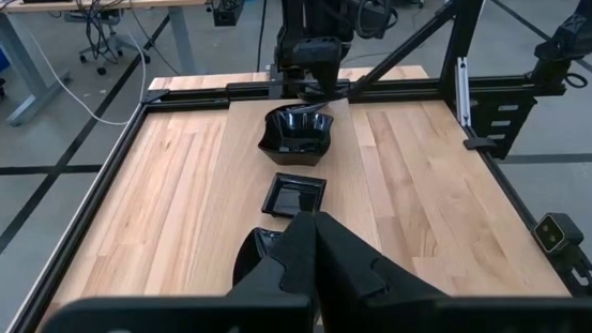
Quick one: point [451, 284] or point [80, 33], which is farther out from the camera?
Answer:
Point [80, 33].
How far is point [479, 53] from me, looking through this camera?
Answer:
2.83 metres.
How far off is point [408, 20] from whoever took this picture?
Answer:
3.41 metres.
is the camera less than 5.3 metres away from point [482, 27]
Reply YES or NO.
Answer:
YES.
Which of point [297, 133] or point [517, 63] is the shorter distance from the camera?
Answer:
Point [297, 133].
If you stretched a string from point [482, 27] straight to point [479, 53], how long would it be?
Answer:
0.57 metres.
